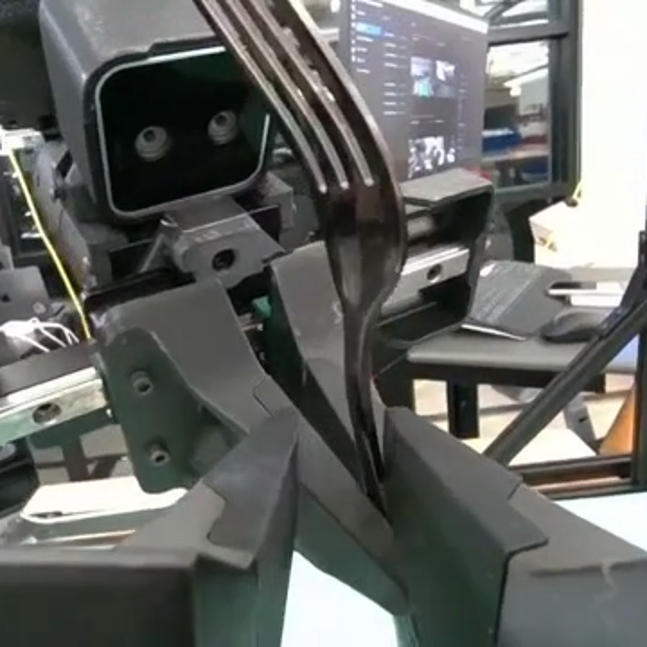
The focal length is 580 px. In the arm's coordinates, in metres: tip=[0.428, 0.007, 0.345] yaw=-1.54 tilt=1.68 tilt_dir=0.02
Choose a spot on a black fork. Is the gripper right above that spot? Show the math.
Black fork: pixel (354, 270)
Where the gripper would land: (344, 507)
Gap right in the picture ≈ 0.005 m
Gap up in the picture ≈ -0.003 m
Picture right, in the arm's axes = (cos(yaw), sin(yaw)) = (cos(-1.54), sin(-1.54)) = (0.031, -1.000)
Picture up, in the arm's axes = (-sin(yaw), cos(yaw)) = (1.000, 0.031)
Move = gap right × picture right + gap up × picture up = 0.005 × (0.031, -1.000) + (-0.003) × (1.000, 0.031) = (-0.003, -0.005) m
Target = tip + move = (0.428, 0.007) + (-0.003, -0.005) = (0.425, 0.002) m
Length of the move = √((-0.003)² + (-0.005)²) = 0.006 m
Lined up (within 0.02 m)? 0.006 < 0.02, so yes
